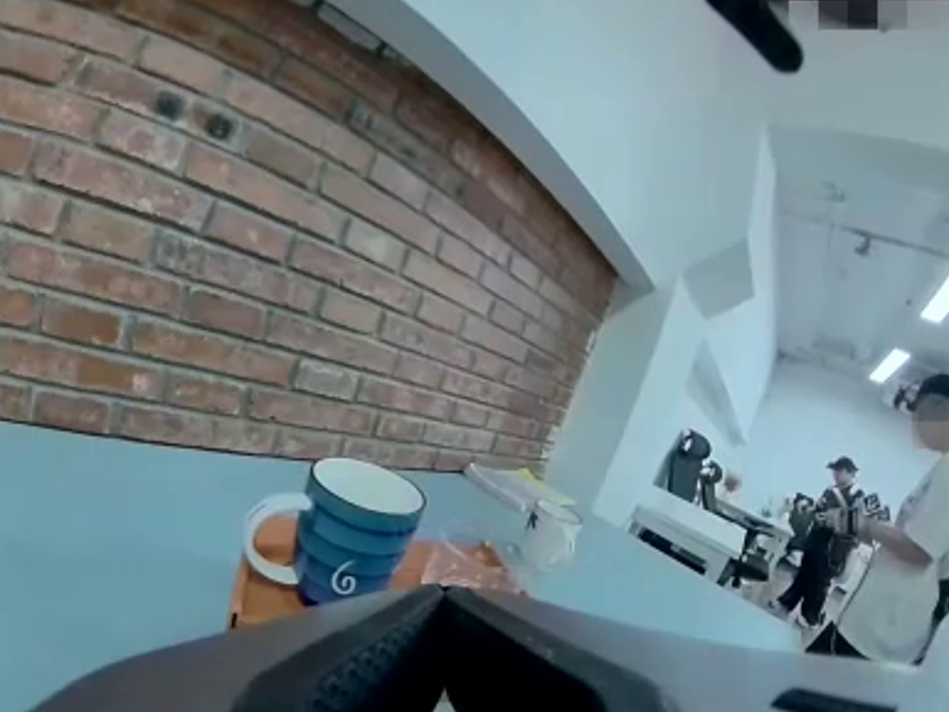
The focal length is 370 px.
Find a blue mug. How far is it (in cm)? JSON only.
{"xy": [358, 513], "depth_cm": 19.5}
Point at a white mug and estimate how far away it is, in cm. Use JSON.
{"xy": [550, 533], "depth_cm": 50.5}
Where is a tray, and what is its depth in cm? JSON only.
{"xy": [260, 599], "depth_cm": 20.2}
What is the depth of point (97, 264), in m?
0.344
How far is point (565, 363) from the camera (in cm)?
101.4
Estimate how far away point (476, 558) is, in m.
0.355
